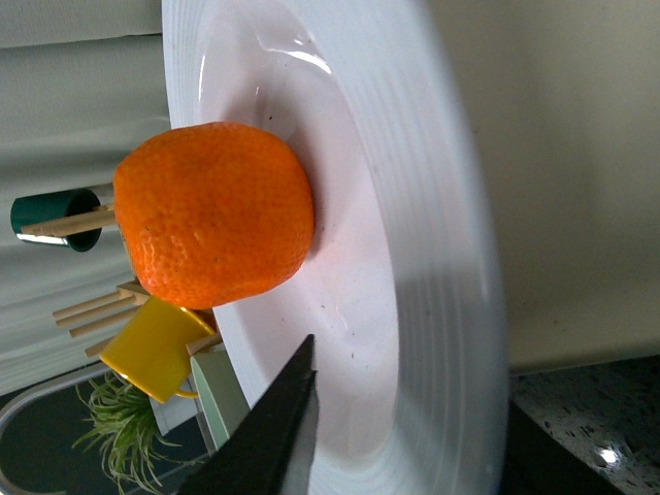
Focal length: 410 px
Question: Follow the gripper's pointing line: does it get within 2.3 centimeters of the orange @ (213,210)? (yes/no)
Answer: no

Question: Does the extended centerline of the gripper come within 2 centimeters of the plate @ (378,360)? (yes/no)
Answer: no

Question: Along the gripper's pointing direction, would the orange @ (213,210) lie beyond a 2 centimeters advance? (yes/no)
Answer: yes

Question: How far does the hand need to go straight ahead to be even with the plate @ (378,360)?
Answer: around 3.5 centimeters

